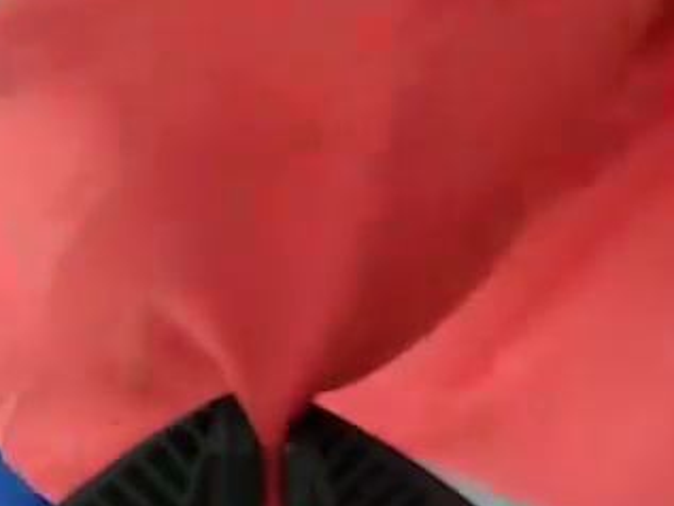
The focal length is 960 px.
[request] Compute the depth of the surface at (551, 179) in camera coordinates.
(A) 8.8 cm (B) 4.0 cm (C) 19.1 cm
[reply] C
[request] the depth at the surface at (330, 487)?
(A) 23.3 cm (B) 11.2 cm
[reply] B
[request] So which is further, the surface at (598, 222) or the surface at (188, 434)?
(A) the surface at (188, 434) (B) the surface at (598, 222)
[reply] B
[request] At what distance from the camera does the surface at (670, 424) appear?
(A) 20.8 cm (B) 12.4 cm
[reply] A
